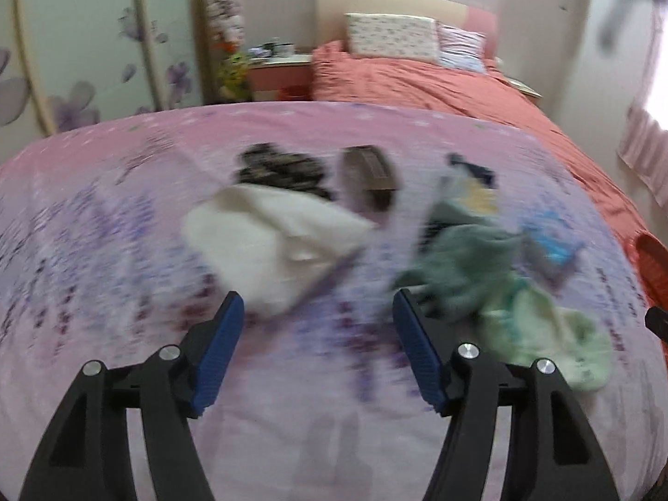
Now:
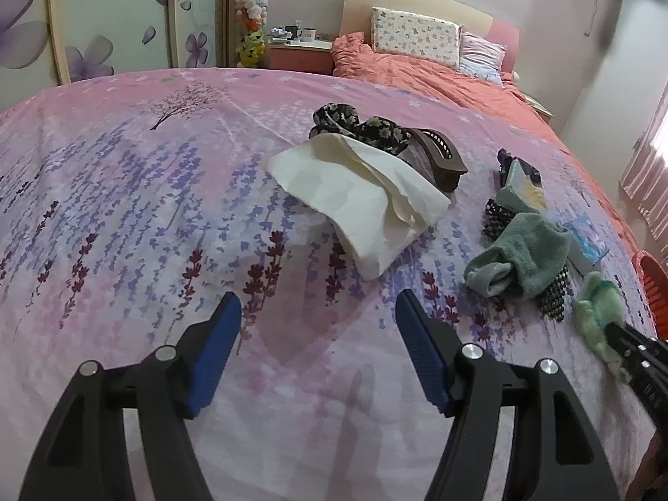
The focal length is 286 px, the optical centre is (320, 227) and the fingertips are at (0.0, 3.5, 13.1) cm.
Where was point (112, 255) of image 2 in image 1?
[86, 303]
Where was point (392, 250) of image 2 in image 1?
[294, 288]
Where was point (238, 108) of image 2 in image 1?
[190, 153]
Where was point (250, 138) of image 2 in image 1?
[197, 184]
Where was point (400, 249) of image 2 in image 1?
[311, 283]
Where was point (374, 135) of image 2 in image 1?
[288, 172]
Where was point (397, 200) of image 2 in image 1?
[291, 242]
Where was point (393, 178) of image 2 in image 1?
[290, 219]
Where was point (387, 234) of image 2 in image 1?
[287, 273]
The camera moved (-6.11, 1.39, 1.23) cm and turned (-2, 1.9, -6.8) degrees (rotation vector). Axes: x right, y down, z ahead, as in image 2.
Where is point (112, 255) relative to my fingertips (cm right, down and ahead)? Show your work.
Match in image 1: (86, 303)
Lens distortion: too large to triangulate
Depth ≈ 14.4 cm
Right of the camera ≈ -13.1 cm
Down from the camera ≈ 1.7 cm
From the fingertips = (right, down, depth) − fingertips = (-13.1, 1.7, 14.4) − (0.0, 3.5, 13.1) = (-13.1, -1.8, 1.3) cm
Between the fingers? no
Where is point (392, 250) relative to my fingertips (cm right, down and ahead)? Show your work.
Match in image 1: (294, 288)
Lens distortion: small
With the camera's turn undone = (294, 288) rotated by (2, -1.9, 6.8) degrees = (278, 274)
Disparity in x = 278 − 392 = -114 px
Pixels from centre = 278 − 320 = -42 px
Depth = (focal length × move right − pixels from centre × move ahead) / disparity = (286 × (-6.11) − (-42) × 1.23) / (-114) = (-1747.46 − (-51.66)) / (-114) = -1695.8 / (-114) = 14.9 cm
Right of the camera = (x − centre x) × depth / focal length = (392 − 320) × 14.9 / 286 = 3.8 cm
Down from the camera = (y − centre y) × depth / focal length = (250 − 227) × 14.9 / 286 = 1.2 cm
From the fingertips = (right, down, depth) − fingertips = (3.8, 1.2, 14.9) − (0.0, 3.5, 13.1) = (3.8, -2.3, 1.8) cm
Between the fingers? no
